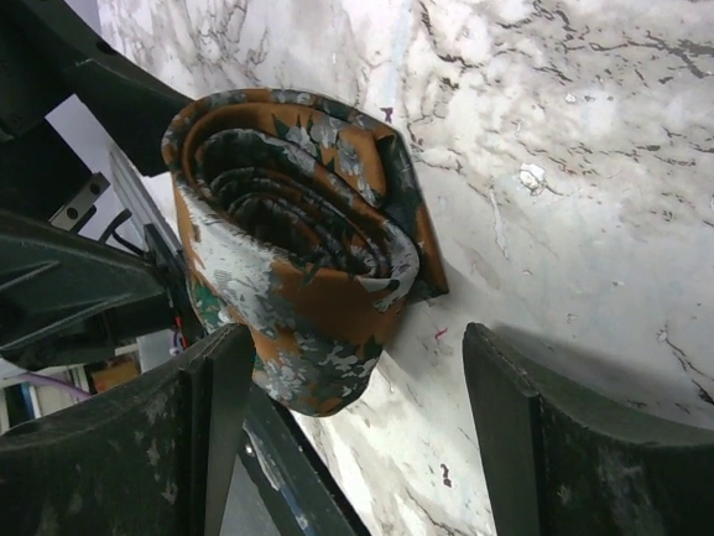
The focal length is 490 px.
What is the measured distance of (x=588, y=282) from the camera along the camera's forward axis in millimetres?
117

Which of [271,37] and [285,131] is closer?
[285,131]

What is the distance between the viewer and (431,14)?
0.460 ft

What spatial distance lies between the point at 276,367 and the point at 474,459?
0.077 meters

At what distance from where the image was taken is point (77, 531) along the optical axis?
6.5 centimetres

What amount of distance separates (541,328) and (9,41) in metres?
0.250

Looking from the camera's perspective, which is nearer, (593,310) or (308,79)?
(593,310)

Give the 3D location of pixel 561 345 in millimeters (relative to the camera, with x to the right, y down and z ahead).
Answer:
(55, 21, 128)

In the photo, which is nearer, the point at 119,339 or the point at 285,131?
the point at 285,131

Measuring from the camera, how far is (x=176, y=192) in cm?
16.6

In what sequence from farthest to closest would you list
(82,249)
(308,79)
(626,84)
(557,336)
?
(308,79) → (82,249) → (557,336) → (626,84)

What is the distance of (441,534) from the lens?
0.200 meters

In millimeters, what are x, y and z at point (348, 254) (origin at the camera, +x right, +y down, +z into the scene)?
(-3, -5, 178)

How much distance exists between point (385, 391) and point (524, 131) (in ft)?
0.422

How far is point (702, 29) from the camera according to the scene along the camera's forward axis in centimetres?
8.6

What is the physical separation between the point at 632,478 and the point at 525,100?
0.318ft

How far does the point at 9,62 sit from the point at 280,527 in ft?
1.174

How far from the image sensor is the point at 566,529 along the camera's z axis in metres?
0.068

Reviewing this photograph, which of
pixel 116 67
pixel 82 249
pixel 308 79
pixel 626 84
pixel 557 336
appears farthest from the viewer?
pixel 116 67

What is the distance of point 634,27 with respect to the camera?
96 mm

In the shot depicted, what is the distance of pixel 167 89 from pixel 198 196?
0.334ft

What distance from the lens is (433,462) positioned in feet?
0.628

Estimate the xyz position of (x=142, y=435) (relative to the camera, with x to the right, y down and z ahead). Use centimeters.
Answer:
(-3.5, 2.7, 7.9)
